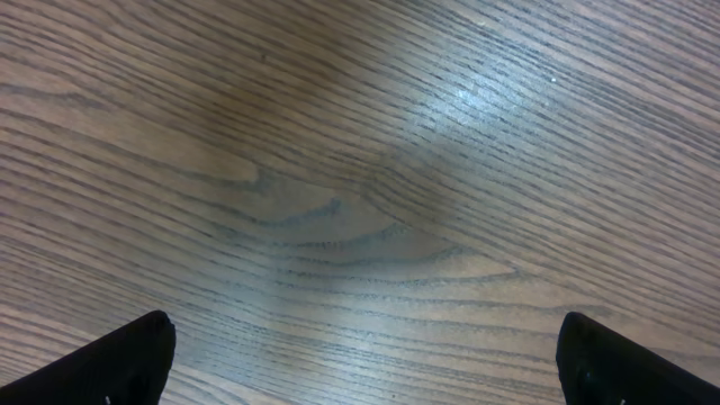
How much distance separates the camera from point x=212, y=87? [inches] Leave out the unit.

6.2

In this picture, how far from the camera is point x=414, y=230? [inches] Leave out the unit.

6.9

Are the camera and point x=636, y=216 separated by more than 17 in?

nope

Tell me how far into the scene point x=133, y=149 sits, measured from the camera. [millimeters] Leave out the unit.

165

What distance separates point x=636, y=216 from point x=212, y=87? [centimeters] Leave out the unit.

20.4

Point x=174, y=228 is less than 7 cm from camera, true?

nope

